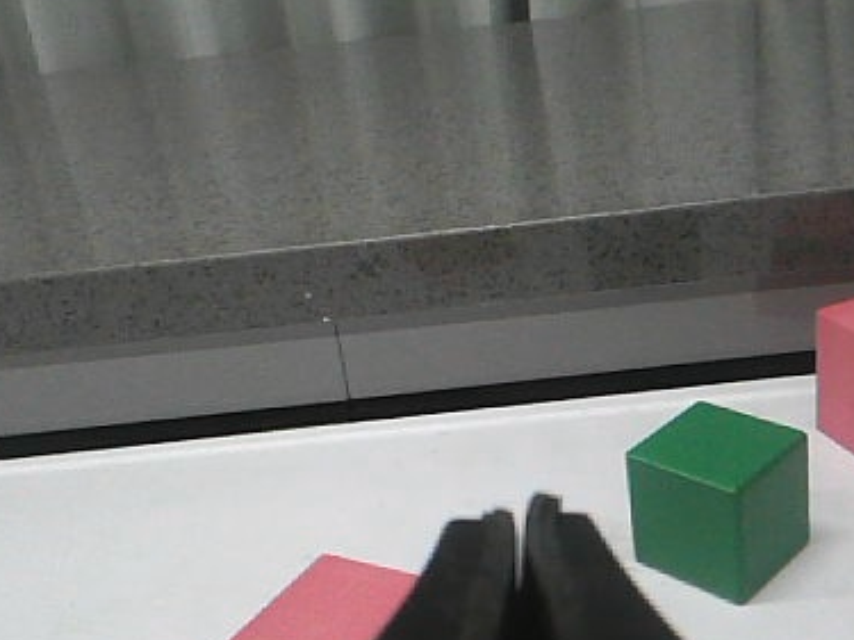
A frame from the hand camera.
**Question:** What's the depth of the green cube seen at x=720, y=477 in this frame?
**Answer:** about 39.2 cm

**Question:** Edge to edge, how wide is the green cube seen at x=720, y=477?
**Answer:** about 6.5 cm

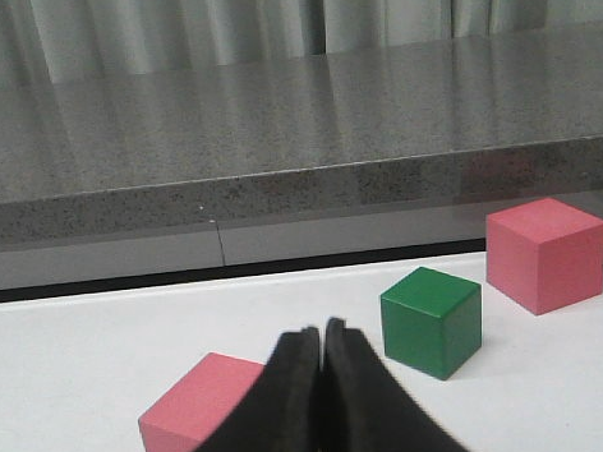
**Question:** What's the depth of the pink cube seen at x=544, y=244 in this frame?
**Answer:** about 43.6 cm

